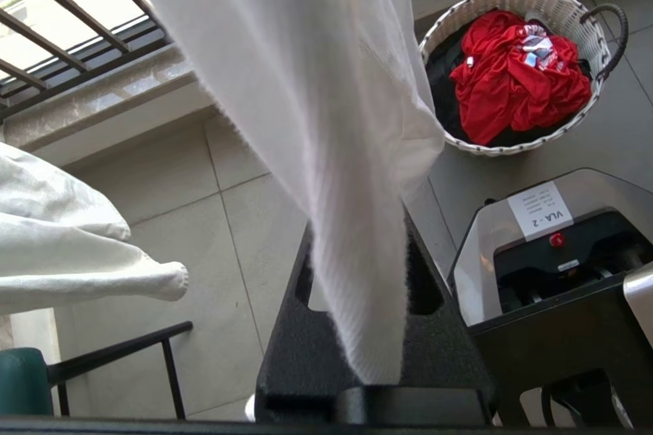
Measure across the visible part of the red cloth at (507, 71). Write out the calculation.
Real span ~ 24.9 cm
Edges: (455, 87), (577, 52)
Span in pixels = sqrt((577 - 455)**2 + (87 - 52)**2) = 127 px
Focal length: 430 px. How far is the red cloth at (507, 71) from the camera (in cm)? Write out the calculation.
Distance from the camera = focal length * real span / span in pixels = 430 * 24.9 / 127 = 84.3 cm
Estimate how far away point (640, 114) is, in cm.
113.0
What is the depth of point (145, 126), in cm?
138.2
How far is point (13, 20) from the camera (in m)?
0.97
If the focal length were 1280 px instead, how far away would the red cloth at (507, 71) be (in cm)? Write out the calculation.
Distance from the camera = focal length * real span / span in pixels = 1280 * 24.9 / 127 = 251.0 cm
